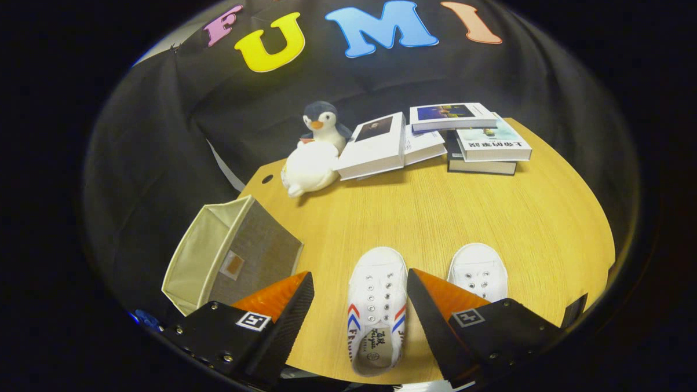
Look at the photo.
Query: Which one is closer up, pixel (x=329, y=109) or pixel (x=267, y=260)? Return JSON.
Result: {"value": "pixel (x=267, y=260)"}
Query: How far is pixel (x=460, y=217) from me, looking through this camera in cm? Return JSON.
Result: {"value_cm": 29.6}
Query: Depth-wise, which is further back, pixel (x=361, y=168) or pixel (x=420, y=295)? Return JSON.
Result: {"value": "pixel (x=361, y=168)"}
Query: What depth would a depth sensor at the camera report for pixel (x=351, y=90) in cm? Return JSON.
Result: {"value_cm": 62.7}
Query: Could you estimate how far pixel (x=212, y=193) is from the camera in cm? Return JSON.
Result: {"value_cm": 87.8}
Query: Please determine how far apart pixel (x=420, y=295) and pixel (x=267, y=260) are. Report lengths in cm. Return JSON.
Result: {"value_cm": 25.6}
